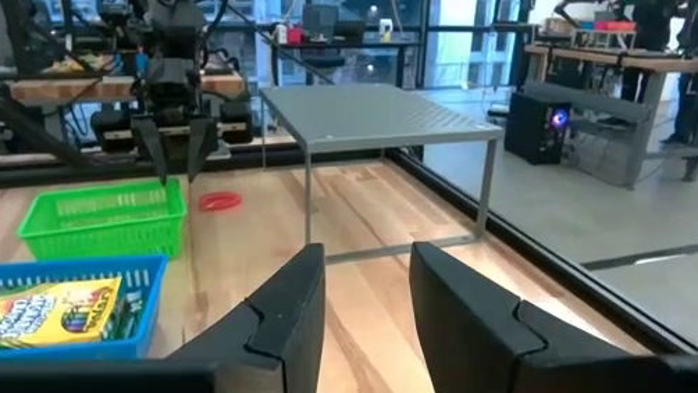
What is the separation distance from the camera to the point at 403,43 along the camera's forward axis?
4645mm

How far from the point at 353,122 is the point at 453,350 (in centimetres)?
43.9

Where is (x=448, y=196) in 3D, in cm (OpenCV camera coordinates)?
(14.1, 0.0, 65.4)

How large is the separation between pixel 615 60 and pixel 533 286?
3.147m

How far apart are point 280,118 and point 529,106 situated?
3.352m

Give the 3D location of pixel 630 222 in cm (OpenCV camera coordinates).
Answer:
(159.0, 14.9, 259.9)

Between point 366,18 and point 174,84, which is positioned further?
point 366,18

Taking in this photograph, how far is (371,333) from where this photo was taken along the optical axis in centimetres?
38.3

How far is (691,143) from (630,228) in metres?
1.277

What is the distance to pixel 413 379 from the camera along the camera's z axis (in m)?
0.337

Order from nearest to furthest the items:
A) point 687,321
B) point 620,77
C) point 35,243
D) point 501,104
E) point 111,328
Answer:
point 111,328 → point 35,243 → point 687,321 → point 620,77 → point 501,104

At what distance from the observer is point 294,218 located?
0.588m

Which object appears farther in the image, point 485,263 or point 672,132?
point 672,132

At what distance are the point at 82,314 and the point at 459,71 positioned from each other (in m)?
4.972

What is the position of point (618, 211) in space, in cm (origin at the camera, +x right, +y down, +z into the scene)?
(160.3, 9.0, 274.1)

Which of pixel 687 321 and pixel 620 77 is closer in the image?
pixel 687 321

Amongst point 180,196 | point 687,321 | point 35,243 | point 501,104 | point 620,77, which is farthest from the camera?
point 501,104

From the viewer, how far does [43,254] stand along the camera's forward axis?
0.415m

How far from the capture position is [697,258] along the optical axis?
2.230 m

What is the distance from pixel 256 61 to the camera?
14.686 ft

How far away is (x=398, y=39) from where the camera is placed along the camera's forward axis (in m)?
4.744

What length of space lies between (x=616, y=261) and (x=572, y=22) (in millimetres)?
2158

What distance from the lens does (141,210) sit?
1.760 feet
